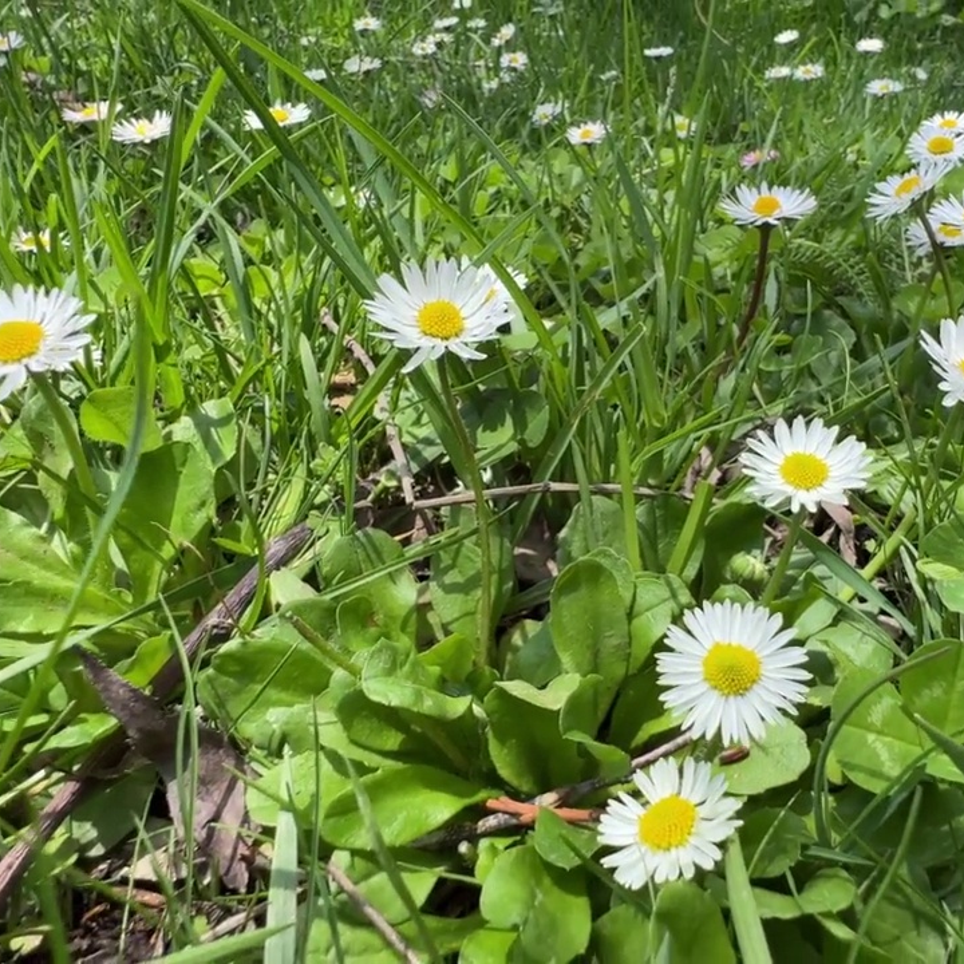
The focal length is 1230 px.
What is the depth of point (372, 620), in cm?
18.6
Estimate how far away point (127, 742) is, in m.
0.180
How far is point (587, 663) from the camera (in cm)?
17.8
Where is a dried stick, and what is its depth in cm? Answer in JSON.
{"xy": [111, 750], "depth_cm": 17.9}
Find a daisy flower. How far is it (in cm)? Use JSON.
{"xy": [12, 340], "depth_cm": 18.6}
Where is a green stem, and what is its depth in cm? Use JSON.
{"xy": [479, 512], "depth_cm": 17.6}
